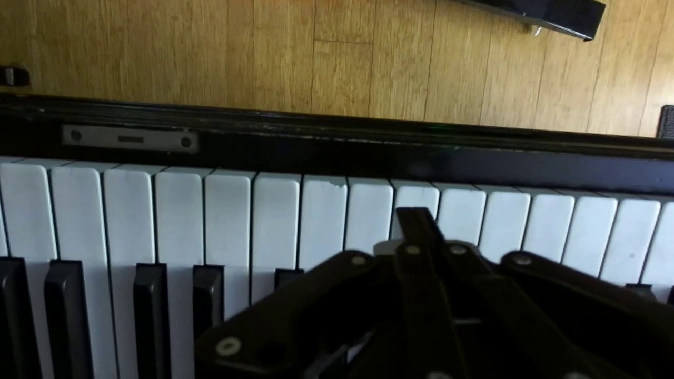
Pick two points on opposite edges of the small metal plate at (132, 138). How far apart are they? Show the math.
Actual size ~ 6.8 cm
Edge pixels: (61, 134), (198, 143)
Size in pixels = sqrt((198 - 61)**2 + (143 - 134)**2) = 137 px
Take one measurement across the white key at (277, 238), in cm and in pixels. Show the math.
Actual size ~ 2.2 cm
Edge pixels: (252, 237), (296, 240)
Size in pixels = sqrt((296 - 252)**2 + (240 - 237)**2) = 44 px
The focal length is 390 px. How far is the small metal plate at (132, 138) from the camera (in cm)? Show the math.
Distance from the camera = focal length * actual size / size in pixels = 390 * 6.8 / 137 = 19.4 cm
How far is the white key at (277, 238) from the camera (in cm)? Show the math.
Distance from the camera = focal length * actual size / size in pixels = 390 * 2.2 / 44 = 19.5 cm
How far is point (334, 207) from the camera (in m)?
0.190
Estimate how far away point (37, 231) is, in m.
0.187
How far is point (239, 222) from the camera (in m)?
0.190
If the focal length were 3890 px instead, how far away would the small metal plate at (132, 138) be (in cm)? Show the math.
Distance from the camera = focal length * actual size / size in pixels = 3890 * 6.8 / 137 = 193.1 cm
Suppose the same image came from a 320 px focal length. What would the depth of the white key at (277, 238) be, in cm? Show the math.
Distance from the camera = focal length * actual size / size in pixels = 320 * 2.2 / 44 = 16.0 cm
